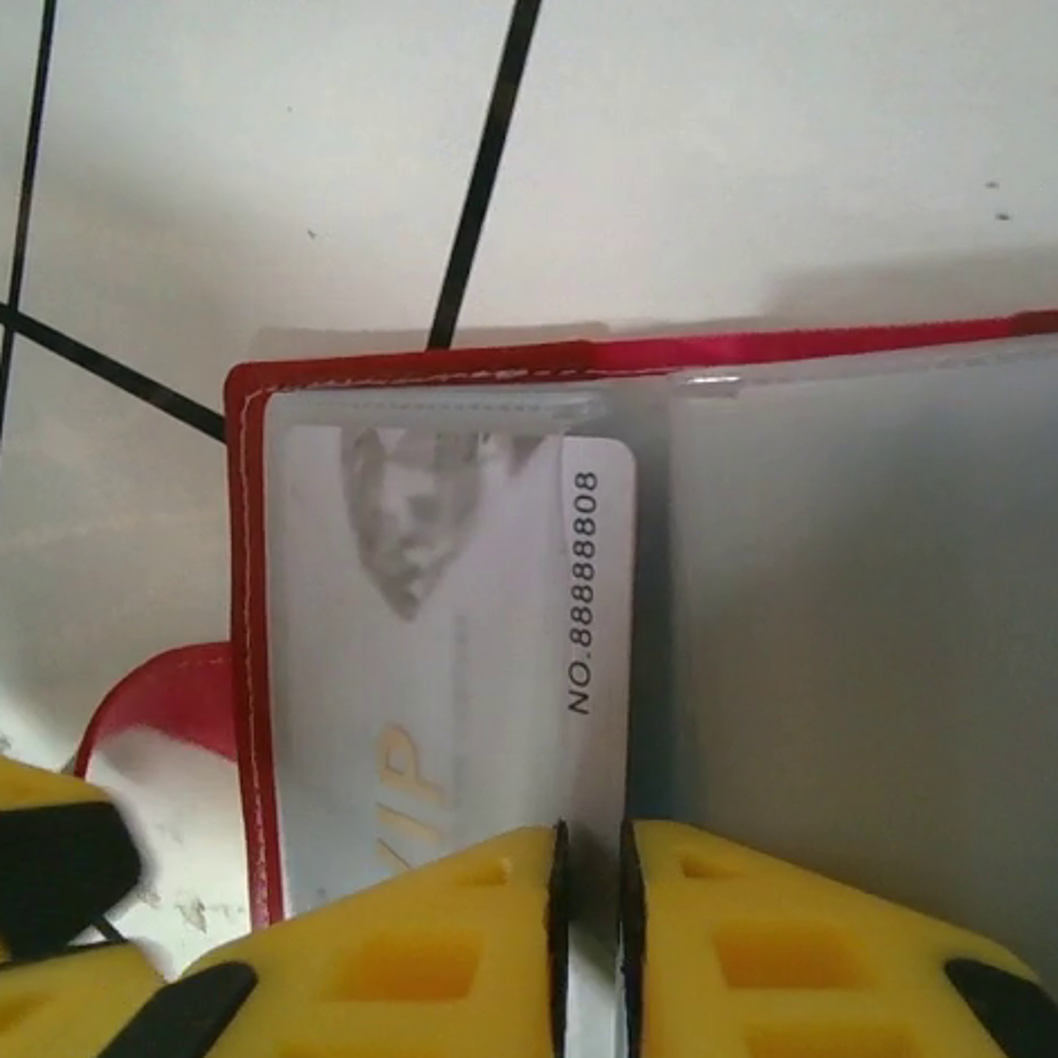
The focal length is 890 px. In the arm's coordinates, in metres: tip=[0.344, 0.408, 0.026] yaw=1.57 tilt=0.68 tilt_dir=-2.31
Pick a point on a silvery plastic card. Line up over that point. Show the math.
Silvery plastic card: pixel (448, 670)
Spot straight below the gripper: (597, 870)
Gap right in the image ≈ -0.020 m
Gap up in the image ≈ 0.020 m
Image right, in the arm's axes = (cos(yaw), sin(yaw)) = (cos(1.57), sin(1.57)) = (0.001, 1.000)
Image up, in the arm's axes = (-sin(yaw), cos(yaw)) = (-1.000, 0.001)
Move = gap right · image right + gap up · image up = -0.020 · (0.001, 1.000) + 0.020 · (-1.000, 0.001) = (-0.020, -0.020) m
Goal = tip + move = (0.344, 0.408) + (-0.020, -0.020) = (0.324, 0.388) m
Distance to move = √((-0.020)² + (-0.020)²) = 0.028 m
Already lined up (within 0.02 m)? 0.028 ≥ 0.02, so no
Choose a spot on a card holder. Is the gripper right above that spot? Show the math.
Card holder: pixel (937, 670)
Spot straight below the gripper: (597, 870)
Gap right in the image ≈ 0.033 m
Gap up in the image ≈ 0.023 m
Image right, in the arm's axes = (cos(yaw), sin(yaw)) = (cos(1.57), sin(1.57)) = (0.001, 1.000)
Image up, in the arm's axes = (-sin(yaw), cos(yaw)) = (-1.000, 0.001)
Move = gap right · image right + gap up · image up = 0.033 · (0.001, 1.000) + 0.023 · (-1.000, 0.001) = (-0.023, 0.033) m
Goal = tip + move = (0.344, 0.408) + (-0.023, 0.033) = (0.321, 0.441) m
Distance to move = √((-0.023)² + 0.033²) = 0.040 m
Lined up (within 0.02 m)? 0.040 ≥ 0.02, so no
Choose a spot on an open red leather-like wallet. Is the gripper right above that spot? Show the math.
Open red leather-like wallet: pixel (421, 365)
Spot straight below the gripper: (597, 870)
Gap right in the image ≈ -0.030 m
Gap up in the image ≈ 0.057 m
Image right, in the arm's axes = (cos(yaw), sin(yaw)) = (cos(1.57), sin(1.57)) = (0.001, 1.000)
Image up, in the arm's axes = (-sin(yaw), cos(yaw)) = (-1.000, 0.001)
Move = gap right · image right + gap up · image up = -0.030 · (0.001, 1.000) + 0.057 · (-1.000, 0.001) = (-0.057, -0.030) m
Goal = tip + move = (0.344, 0.408) + (-0.057, -0.030) = (0.287, 0.378) m
Distance to move = √((-0.057)² + (-0.030)²) = 0.064 m
Lined up (within 0.02 m)? 0.064 ≥ 0.02, so no
